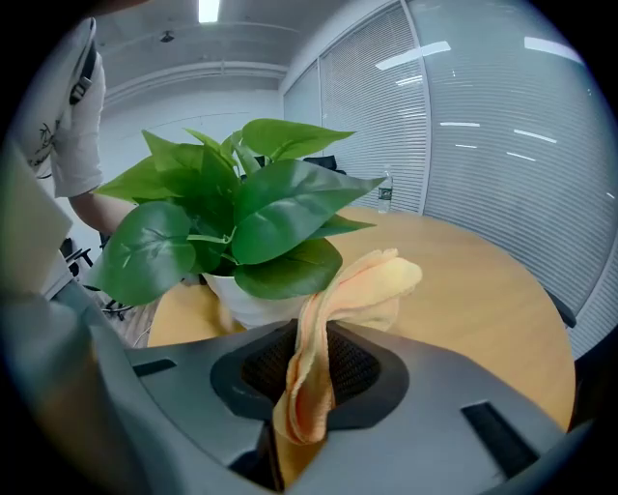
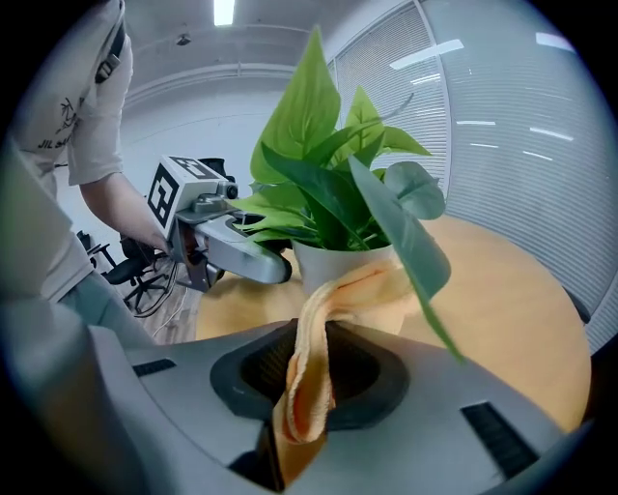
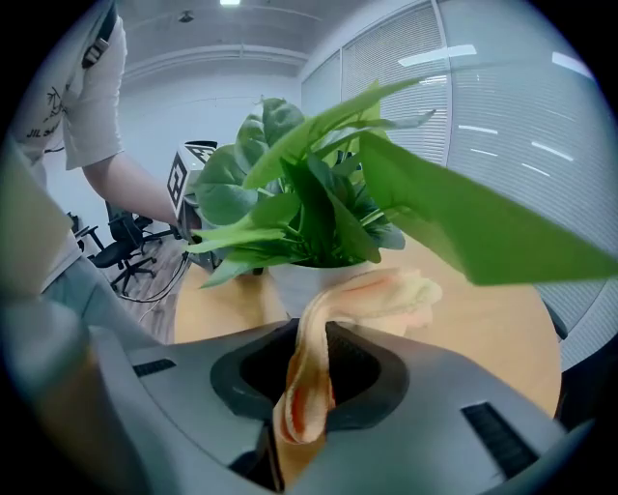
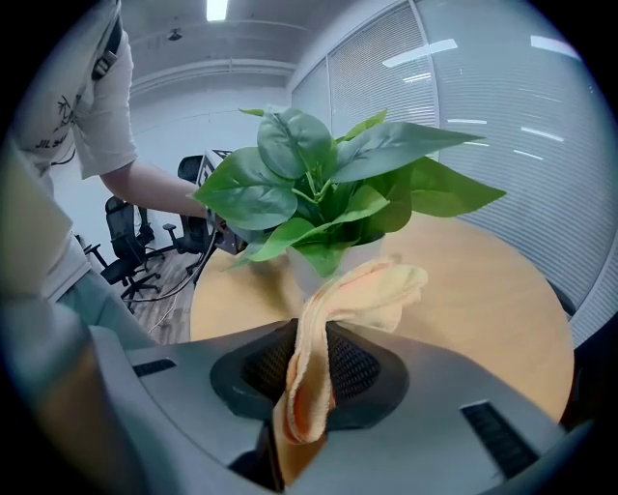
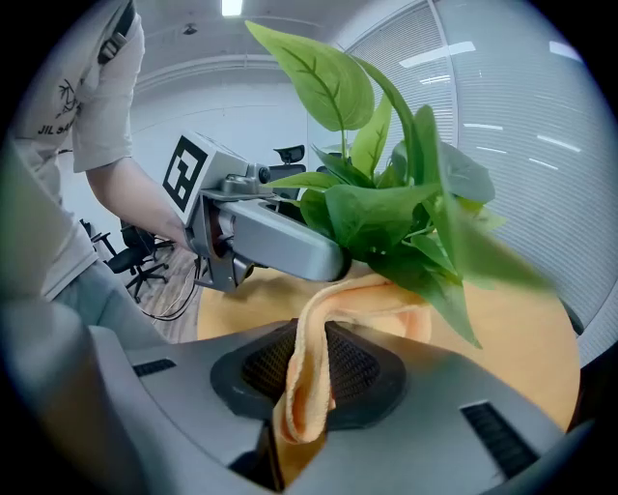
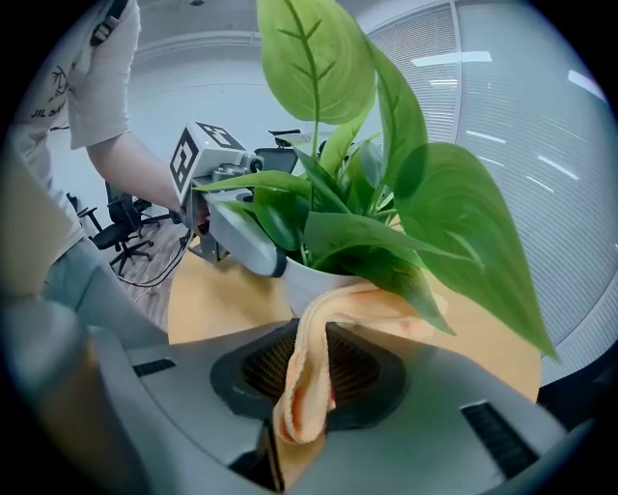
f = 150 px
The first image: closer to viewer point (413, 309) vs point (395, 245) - point (413, 309)
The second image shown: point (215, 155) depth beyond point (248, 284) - 66.1 in
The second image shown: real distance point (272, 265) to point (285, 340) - 2.3 in
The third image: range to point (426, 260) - 10.7 in
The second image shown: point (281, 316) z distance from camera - 6.5 in
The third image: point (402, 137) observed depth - 30.0 in
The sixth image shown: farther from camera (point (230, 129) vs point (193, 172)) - point (230, 129)
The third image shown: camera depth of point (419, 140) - 26.3 in
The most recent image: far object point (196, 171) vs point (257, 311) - point (257, 311)
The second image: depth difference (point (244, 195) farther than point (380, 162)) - 49.3 in
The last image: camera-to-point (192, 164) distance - 4.0 in
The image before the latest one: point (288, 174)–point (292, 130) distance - 57.2 in
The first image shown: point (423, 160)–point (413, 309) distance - 35.6 in
